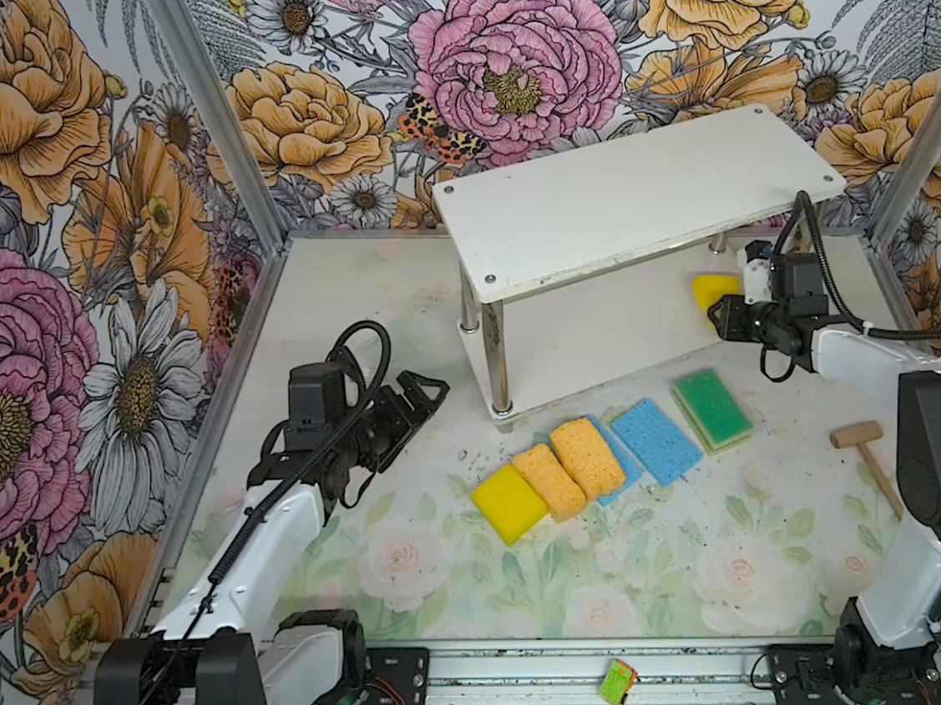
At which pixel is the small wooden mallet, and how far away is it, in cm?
(850, 435), 95.3 cm
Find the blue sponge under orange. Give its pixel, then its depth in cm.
(629, 463), 92.2 cm
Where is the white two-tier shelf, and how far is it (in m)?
(581, 271), 0.726 m
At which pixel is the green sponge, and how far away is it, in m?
(722, 425), 0.936 m
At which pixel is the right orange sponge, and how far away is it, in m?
(586, 457), 0.896 m
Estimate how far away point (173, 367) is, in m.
0.950
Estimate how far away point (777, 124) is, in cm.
90.8
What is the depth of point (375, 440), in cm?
74.3
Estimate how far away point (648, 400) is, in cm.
100.7
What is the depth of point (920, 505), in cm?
53.3
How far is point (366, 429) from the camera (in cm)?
73.8
